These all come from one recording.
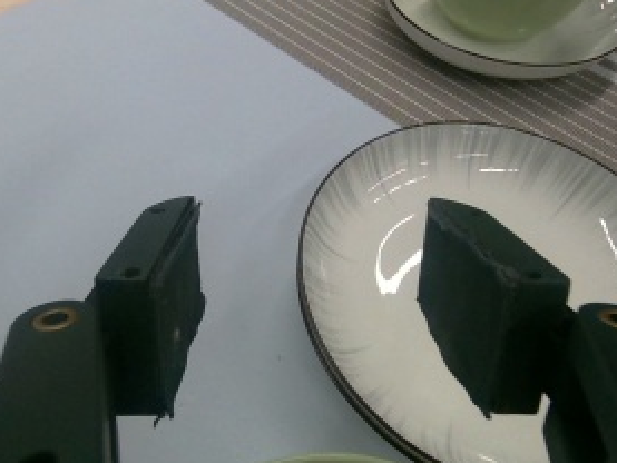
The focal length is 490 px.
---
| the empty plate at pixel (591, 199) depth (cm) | 25.6 |
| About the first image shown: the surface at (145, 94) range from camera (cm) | 32.0 |
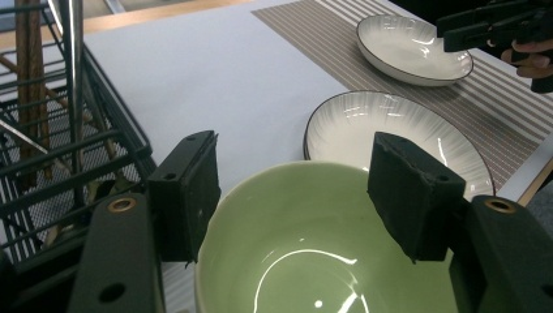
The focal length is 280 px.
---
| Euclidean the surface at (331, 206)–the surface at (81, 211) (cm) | 14.0 |
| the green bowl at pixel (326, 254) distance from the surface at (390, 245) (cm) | 4.5 |
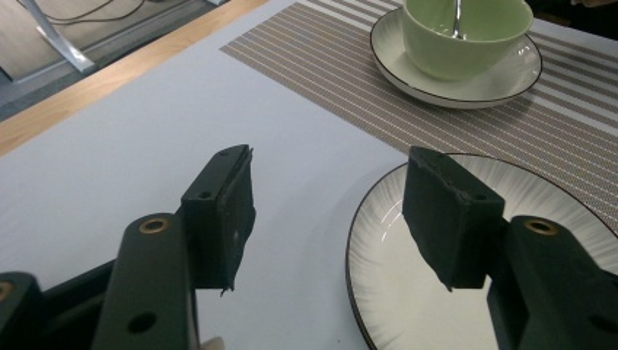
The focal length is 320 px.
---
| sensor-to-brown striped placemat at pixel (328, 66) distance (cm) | 37.5 |
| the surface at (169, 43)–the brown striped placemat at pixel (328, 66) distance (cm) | 23.5 |
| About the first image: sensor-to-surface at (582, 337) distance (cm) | 7.1 |
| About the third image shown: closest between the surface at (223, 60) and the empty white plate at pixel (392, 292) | empty white plate at pixel (392, 292) |
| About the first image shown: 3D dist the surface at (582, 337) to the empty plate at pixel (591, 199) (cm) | 21.5 |
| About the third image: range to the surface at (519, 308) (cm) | 6.5 |
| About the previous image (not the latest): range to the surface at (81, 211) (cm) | 12.6 |
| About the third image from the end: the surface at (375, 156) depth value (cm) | 25.3 |
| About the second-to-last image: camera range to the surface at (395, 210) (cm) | 8.8 |
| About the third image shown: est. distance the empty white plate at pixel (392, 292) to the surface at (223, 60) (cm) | 32.1 |
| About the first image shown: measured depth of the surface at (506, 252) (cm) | 8.5 |
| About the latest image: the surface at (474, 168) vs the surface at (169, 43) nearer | surface at (474, 168) |
